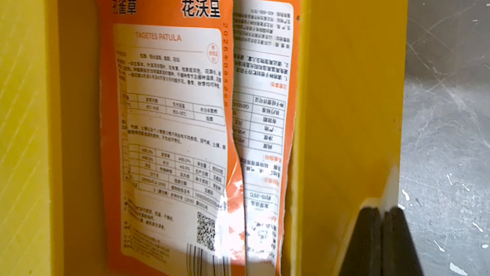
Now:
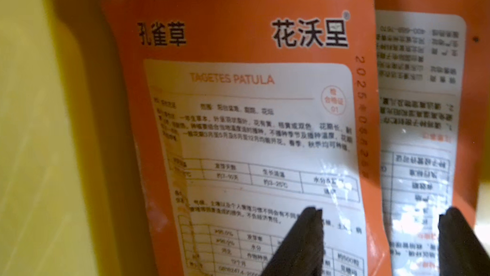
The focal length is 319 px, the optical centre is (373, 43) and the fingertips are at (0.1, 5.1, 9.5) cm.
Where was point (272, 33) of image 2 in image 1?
[181, 7]
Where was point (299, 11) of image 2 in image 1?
out of view
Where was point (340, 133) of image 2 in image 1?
[216, 76]
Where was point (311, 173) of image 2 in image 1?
[199, 104]
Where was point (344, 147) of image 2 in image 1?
[217, 86]
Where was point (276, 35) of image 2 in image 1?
[183, 8]
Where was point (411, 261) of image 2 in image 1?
[260, 177]
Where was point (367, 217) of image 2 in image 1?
[227, 137]
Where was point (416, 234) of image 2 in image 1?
[264, 156]
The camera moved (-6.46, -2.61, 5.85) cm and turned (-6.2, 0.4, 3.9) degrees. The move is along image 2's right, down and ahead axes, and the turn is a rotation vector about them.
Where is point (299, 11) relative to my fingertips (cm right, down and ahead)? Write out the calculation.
Same point in image 1: out of view, so can't triangulate
Depth by eye ≈ 10.5 cm
Right of the camera = (x - centre x) × depth / focal length = (299 - 373) × 10.5 / 319 = -2.4 cm
Down from the camera = (y - centre y) × depth / focal length = (11 - 43) × 10.5 / 319 = -1.1 cm
Offset = (right, down, depth) - fingertips = (-2.4, -1.1, 10.5) - (0.1, 5.1, 9.5) = (-2.5, -6.2, 1.0) cm
Would closing now pinch that exact spot? no
